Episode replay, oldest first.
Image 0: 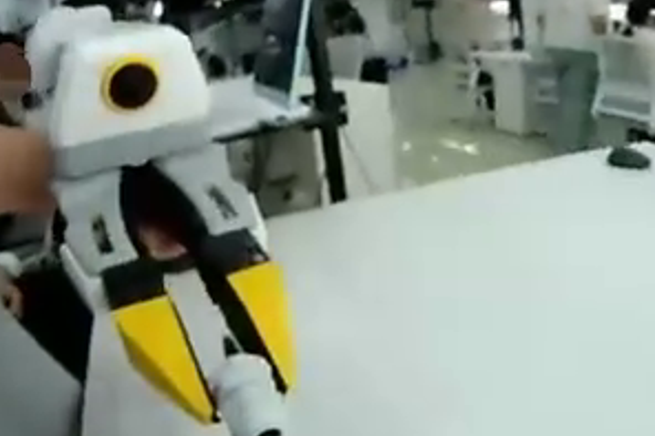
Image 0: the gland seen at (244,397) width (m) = 0.021
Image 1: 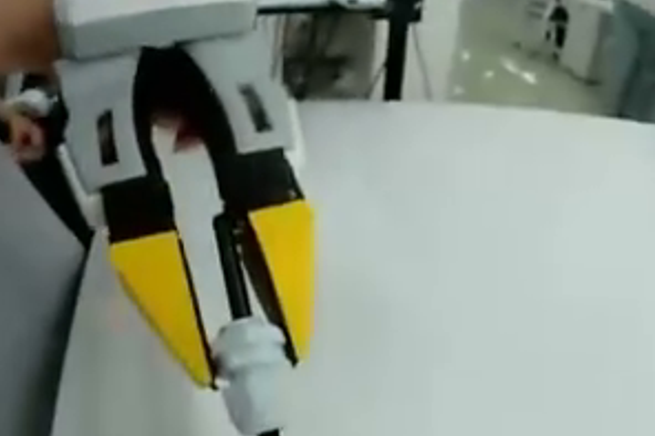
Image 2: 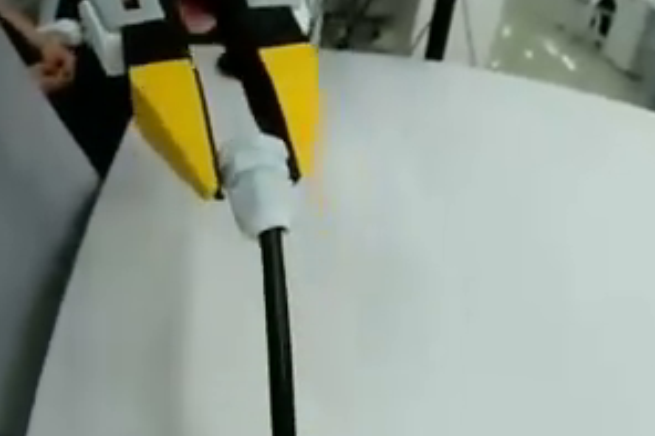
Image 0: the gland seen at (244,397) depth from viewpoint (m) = 0.137
